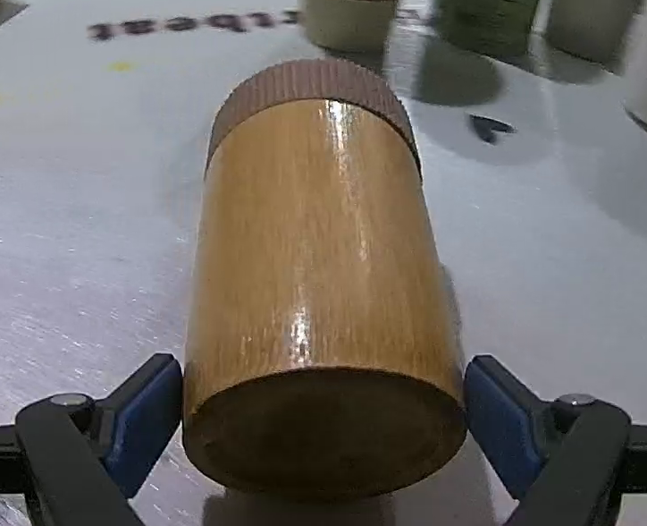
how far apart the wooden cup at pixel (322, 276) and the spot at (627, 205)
22.4 cm
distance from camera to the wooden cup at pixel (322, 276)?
13.4 cm
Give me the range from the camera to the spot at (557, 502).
7.4 cm
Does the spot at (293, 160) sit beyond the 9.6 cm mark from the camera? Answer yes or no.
yes
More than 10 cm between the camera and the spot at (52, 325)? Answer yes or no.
yes
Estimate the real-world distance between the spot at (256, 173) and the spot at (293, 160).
1.0 cm
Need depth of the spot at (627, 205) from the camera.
30.0 cm
